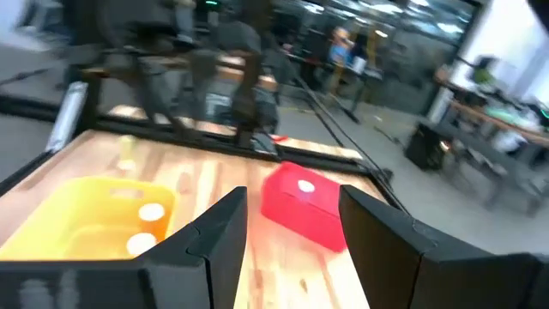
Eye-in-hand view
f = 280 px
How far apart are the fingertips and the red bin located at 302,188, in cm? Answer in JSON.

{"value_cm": 42.1}

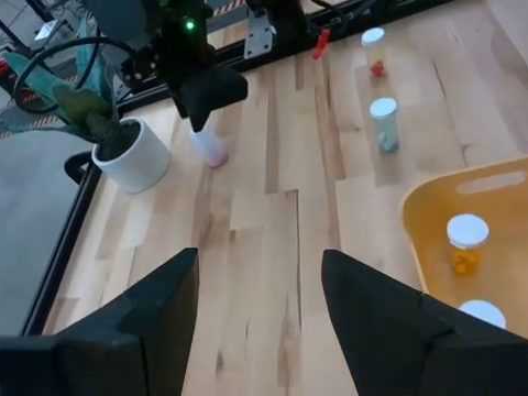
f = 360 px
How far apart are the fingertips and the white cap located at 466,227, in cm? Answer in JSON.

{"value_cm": 22.6}

